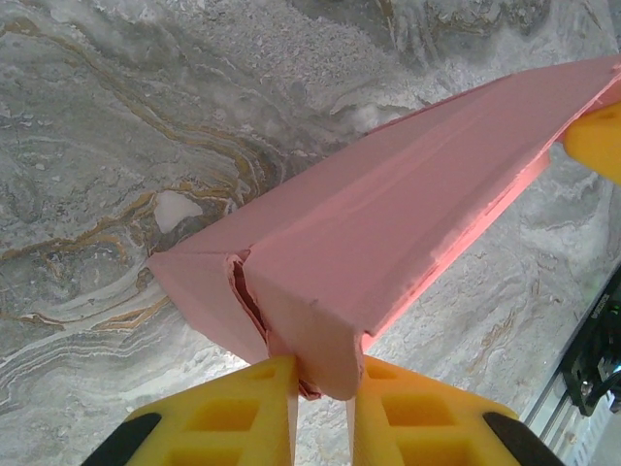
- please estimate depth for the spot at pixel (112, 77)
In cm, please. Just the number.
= 16.5
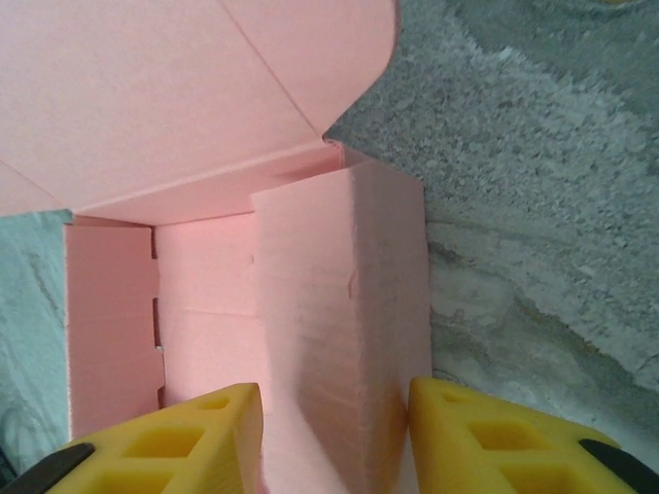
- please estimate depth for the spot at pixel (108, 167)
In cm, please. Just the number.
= 12.1
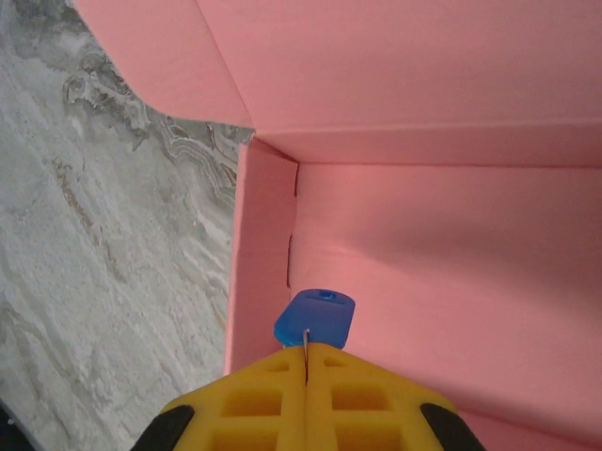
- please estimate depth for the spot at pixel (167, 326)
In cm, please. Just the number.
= 22.8
